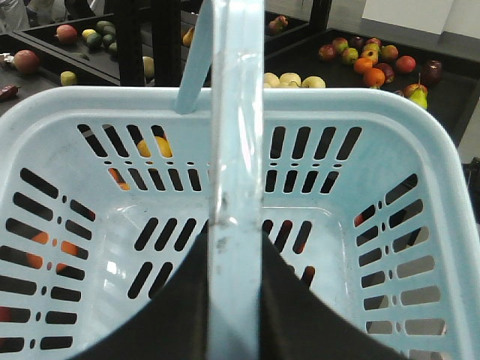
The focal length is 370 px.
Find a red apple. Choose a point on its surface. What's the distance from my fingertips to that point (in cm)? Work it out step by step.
Where the fingertips would meet: at (233, 256), depth ≈ 12.0 cm
Red apple: at (25, 60), depth ≈ 132.4 cm
Ahead = object depth - fingertip depth = 132.4 - 12.0 = 120.4 cm
Right of the fingertips ≈ -73.5 cm
Down from the fingertips ≈ -40.1 cm
Straight-line distance = √(ahead² + right² + down²) = √(120.4² + (-73.5)² + (-40.1)²) = 146.7 cm
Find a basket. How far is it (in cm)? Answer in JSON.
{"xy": [365, 210], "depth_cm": 30.1}
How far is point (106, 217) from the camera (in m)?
0.337
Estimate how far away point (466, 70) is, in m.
1.414
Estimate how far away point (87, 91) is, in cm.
23.3
